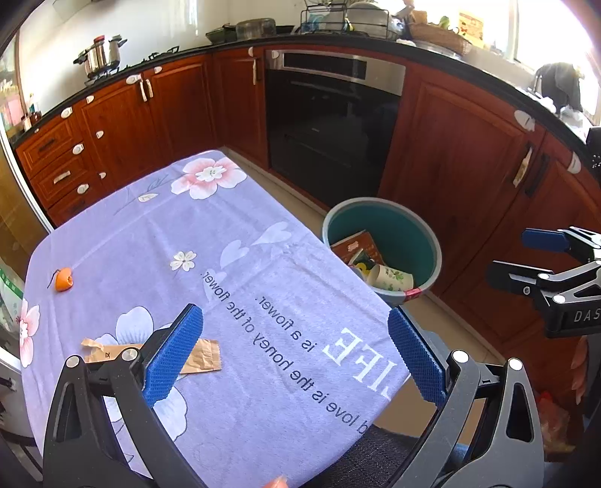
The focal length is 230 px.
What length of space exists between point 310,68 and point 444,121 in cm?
45.9

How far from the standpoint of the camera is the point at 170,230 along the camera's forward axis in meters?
0.325

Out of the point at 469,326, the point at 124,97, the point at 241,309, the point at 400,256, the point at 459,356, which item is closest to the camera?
the point at 459,356

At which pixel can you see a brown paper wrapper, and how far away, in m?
(205, 357), 0.203 m

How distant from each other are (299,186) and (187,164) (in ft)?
2.068

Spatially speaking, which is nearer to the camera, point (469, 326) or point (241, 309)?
point (241, 309)

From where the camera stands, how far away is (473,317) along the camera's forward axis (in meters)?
0.578

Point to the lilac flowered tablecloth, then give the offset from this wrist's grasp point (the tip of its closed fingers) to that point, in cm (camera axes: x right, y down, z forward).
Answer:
(233, 240), offset (-8.4, -3.9, 18.3)

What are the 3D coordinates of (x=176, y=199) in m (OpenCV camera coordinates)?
(-0.213, -0.080, 0.376)

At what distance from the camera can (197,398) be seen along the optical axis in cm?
17.5

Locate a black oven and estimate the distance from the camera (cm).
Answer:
(331, 131), 70.2 cm

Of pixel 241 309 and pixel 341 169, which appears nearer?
pixel 241 309

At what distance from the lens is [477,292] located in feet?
1.747

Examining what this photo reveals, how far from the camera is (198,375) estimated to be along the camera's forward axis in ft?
0.629

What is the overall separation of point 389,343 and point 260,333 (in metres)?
0.139

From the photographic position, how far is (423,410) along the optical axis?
0.508 meters

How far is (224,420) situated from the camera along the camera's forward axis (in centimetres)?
16.3

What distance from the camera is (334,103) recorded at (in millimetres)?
619

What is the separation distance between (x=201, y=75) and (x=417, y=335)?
1445mm

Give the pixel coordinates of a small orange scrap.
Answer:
(63, 279)

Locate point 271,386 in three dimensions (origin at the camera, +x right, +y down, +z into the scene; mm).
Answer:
(-21, 137, 189)
